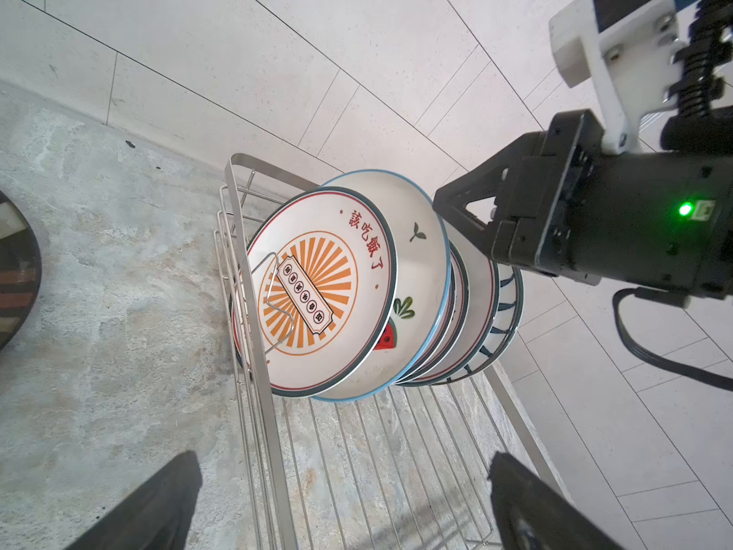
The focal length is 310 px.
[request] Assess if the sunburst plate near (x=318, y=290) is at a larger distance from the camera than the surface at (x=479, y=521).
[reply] no
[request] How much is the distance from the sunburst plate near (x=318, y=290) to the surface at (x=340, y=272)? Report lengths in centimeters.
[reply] Approximately 2.6 cm.
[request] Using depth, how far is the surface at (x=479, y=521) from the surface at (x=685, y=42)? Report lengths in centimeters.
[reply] Roughly 44.8 cm in a straight line.
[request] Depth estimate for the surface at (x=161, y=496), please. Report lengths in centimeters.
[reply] It's 6.3 cm away.
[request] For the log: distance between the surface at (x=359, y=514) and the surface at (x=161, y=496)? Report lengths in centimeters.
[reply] The distance is about 28.2 cm.
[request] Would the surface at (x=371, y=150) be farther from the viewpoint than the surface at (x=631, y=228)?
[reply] yes
